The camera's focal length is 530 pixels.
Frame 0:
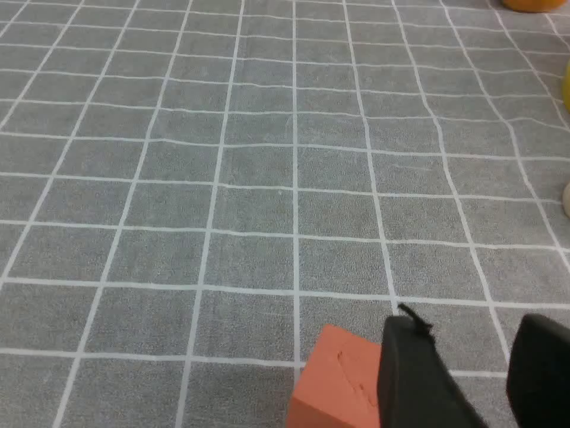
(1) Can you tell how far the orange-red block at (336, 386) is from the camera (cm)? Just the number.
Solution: 19.4
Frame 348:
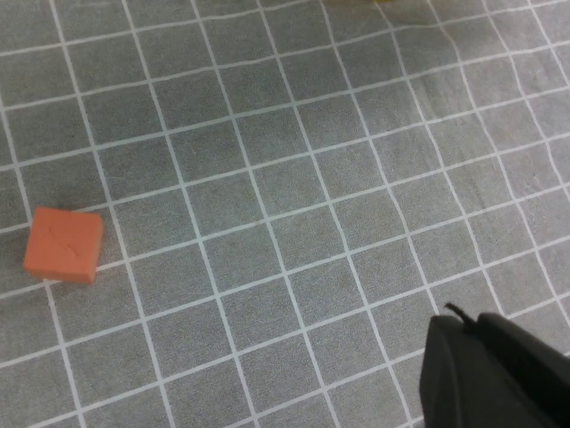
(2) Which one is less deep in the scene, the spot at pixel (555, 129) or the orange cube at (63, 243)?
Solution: orange cube at (63, 243)
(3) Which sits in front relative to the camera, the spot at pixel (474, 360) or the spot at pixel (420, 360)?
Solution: spot at pixel (474, 360)
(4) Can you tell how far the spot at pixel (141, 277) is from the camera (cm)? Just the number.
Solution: 33.4
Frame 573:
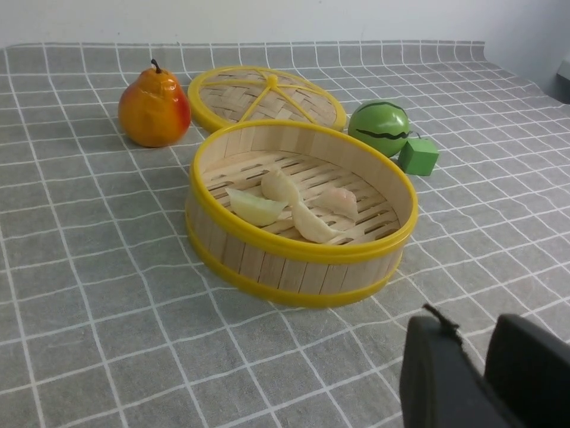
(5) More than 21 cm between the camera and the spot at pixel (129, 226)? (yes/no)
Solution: Yes
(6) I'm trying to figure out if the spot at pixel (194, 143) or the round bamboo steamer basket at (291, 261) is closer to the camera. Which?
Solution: round bamboo steamer basket at (291, 261)
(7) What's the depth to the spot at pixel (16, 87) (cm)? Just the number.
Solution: 67.9
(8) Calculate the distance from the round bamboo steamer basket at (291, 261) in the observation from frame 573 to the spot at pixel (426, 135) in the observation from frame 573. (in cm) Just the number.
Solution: 49.7
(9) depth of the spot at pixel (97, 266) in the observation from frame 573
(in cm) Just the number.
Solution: 45.9
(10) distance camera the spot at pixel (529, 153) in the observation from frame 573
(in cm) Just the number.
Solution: 88.6
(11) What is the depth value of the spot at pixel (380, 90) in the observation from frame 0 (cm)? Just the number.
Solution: 41.0
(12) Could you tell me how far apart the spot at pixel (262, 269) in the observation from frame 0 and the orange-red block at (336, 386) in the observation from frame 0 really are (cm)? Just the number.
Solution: 9.1
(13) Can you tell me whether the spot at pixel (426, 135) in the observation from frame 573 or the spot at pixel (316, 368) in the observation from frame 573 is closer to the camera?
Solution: spot at pixel (316, 368) in the observation from frame 573
